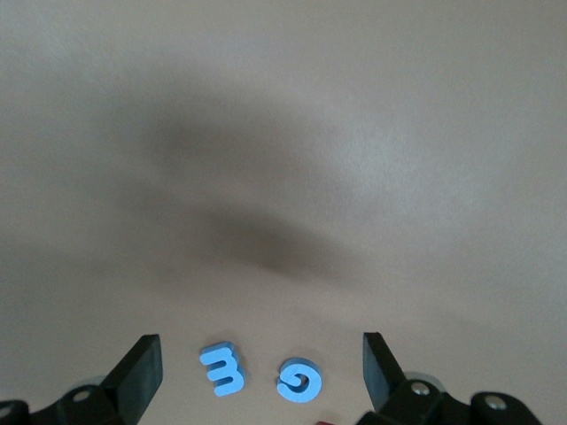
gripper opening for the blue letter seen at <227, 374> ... 2.6 centimeters.
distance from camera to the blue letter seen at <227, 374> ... 24.4 centimeters.
